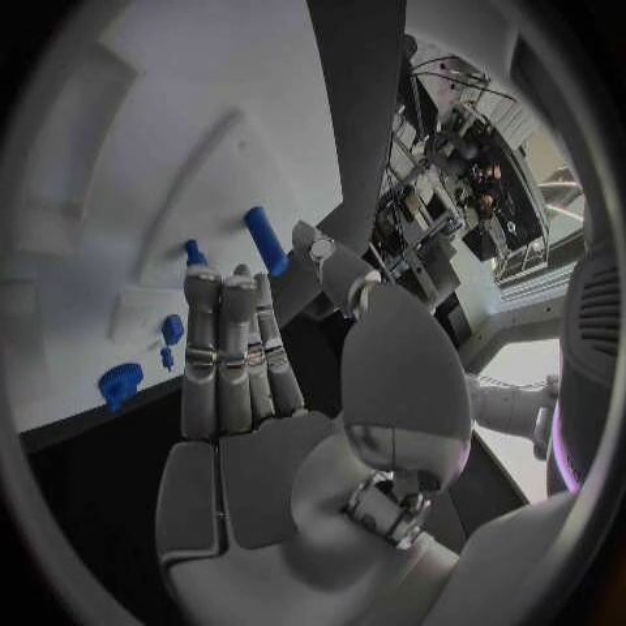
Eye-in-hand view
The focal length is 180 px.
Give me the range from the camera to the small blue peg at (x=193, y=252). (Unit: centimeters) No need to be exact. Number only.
9

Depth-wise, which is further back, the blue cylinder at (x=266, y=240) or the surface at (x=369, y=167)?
surface at (x=369, y=167)

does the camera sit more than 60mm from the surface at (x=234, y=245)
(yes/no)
Yes

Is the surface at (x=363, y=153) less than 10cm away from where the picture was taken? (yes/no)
No

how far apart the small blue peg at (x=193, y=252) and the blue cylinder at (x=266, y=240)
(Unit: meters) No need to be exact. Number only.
0.05

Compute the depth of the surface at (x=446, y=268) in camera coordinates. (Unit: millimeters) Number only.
1046

